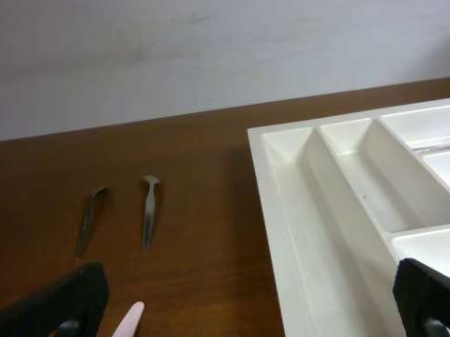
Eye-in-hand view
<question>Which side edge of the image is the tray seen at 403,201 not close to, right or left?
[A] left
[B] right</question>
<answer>[A]</answer>
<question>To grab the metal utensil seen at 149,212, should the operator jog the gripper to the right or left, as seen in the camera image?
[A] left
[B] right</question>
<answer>[A]</answer>
